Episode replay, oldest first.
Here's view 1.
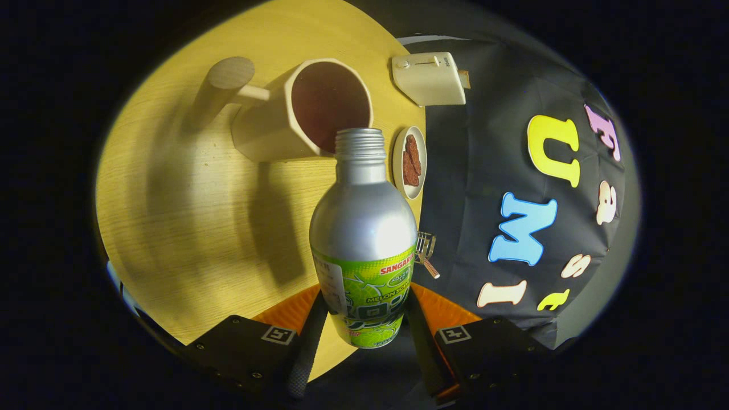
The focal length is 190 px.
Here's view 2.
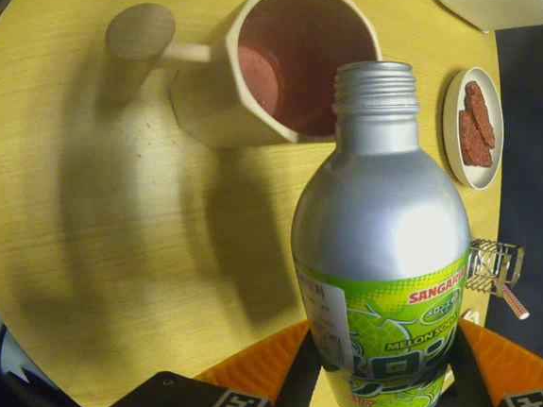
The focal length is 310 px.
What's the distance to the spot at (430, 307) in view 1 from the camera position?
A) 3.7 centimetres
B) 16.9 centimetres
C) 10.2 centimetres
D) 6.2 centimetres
C

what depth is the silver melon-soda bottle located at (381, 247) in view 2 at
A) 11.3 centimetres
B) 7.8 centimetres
B

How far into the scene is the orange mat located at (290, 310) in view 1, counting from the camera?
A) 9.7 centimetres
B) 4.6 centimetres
A

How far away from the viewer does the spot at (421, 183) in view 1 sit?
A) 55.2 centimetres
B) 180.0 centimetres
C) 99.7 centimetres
A

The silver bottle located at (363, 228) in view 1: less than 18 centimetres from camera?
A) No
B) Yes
B

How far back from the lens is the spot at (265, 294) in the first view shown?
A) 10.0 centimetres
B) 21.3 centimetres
B

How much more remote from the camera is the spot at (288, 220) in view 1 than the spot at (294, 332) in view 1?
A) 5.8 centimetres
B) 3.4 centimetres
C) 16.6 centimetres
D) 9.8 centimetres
C

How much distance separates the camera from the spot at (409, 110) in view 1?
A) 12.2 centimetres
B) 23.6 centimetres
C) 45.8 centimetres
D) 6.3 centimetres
C

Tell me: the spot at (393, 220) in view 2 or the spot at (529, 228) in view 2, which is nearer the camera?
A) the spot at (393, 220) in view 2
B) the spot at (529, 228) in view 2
A

